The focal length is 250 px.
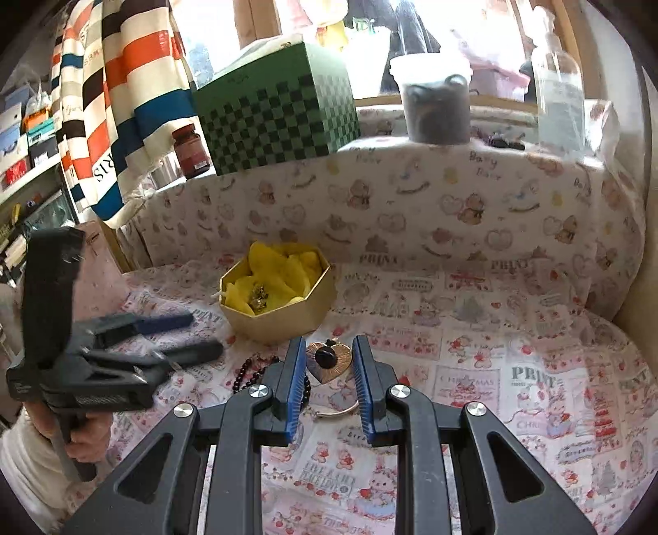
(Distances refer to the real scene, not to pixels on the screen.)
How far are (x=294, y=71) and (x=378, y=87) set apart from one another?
0.56 m

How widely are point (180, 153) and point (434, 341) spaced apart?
1.604 ft

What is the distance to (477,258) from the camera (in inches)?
10.73

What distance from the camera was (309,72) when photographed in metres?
0.19

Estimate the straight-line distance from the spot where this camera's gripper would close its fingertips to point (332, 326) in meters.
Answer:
0.11

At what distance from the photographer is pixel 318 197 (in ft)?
1.01

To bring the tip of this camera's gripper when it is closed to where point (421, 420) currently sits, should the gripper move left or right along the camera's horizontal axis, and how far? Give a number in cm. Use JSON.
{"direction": "right", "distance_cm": 2.5}

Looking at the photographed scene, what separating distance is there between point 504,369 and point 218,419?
0.20 metres

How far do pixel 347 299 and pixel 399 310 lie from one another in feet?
0.19

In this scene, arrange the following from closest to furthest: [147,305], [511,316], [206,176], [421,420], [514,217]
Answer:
[421,420] → [511,316] → [514,217] → [147,305] → [206,176]

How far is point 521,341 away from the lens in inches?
6.70

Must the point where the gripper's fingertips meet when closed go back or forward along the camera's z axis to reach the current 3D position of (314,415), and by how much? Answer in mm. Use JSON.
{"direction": "forward", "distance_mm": 38}

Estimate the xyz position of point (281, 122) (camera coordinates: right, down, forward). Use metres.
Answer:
(-0.051, -0.168, 0.234)

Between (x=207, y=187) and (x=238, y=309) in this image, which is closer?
(x=238, y=309)

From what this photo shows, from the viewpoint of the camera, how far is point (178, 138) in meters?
0.35

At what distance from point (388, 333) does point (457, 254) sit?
14.5 centimetres

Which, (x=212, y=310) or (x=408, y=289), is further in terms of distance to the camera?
(x=212, y=310)

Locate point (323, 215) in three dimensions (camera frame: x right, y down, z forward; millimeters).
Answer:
(-7, -81, 322)

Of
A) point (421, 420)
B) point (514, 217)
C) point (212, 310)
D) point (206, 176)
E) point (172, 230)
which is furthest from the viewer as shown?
point (172, 230)

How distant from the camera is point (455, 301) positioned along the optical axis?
0.23 meters

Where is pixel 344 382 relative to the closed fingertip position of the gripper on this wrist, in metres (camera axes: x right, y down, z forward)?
(0.011, 0.046, 0.058)

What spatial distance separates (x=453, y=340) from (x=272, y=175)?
0.29 metres

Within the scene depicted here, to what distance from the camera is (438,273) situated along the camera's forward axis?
0.869 feet

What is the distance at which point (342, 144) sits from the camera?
27.3cm

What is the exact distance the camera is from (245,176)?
32.5cm

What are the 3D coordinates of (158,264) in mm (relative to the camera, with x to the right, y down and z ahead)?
(-439, -34, 546)

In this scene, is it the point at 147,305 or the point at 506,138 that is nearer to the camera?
the point at 506,138
